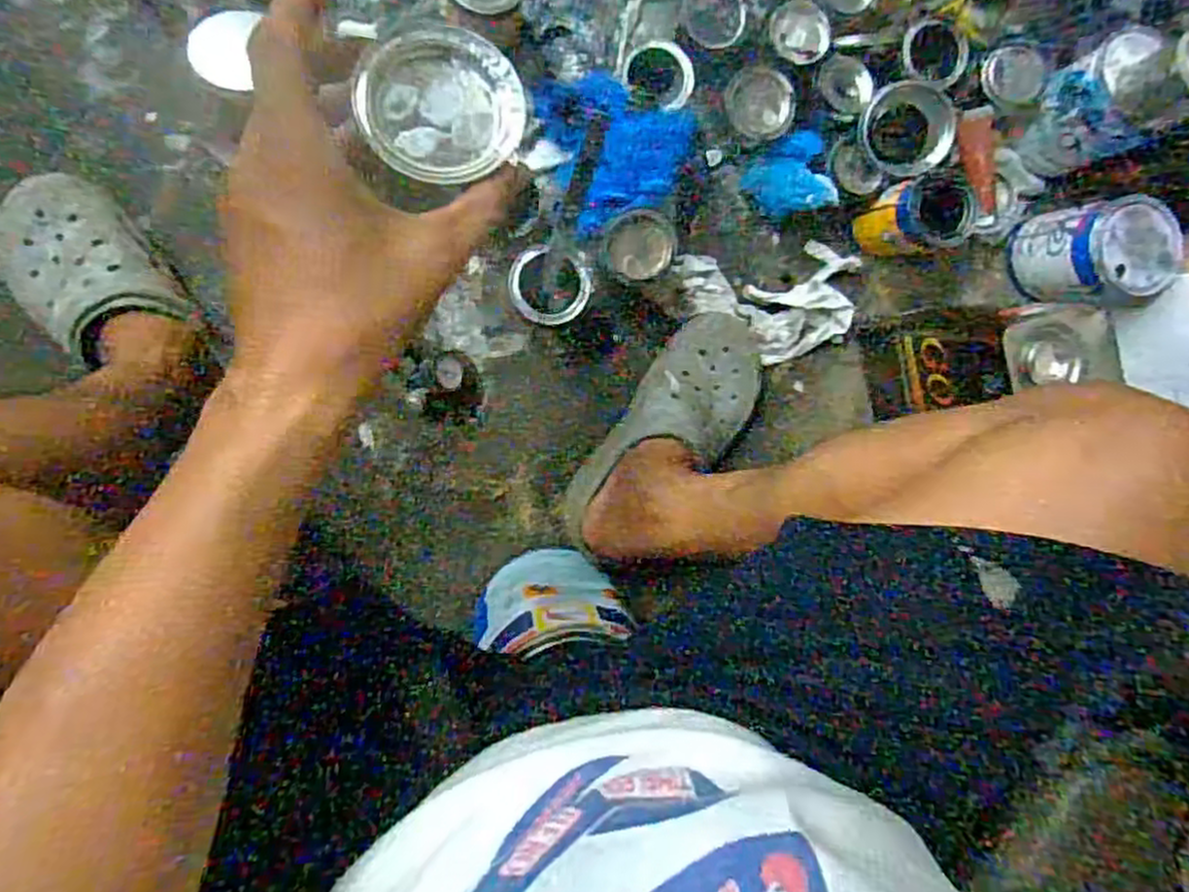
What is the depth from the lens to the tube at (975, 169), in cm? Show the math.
Opposite edges: (975, 109), (981, 216)
True size parallel to the image plane ~ 11.2 cm
Apparent size = sqrt((981 - 975)**2 + (216 - 109)**2) = 107 px
Focal length ~ 740 px
Depth = focal length * true size / apparent size = 740 * 11.2 / 107 = 77.5 cm
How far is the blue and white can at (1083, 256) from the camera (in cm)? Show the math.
Opposite edges: (1005, 250), (1184, 250)
True size parallel to the image plane ~ 19.6 cm
Apparent size = 1184 - 1005 = 179 px
Depth = focal length * true size / apparent size = 740 * 19.6 / 179 = 81.0 cm
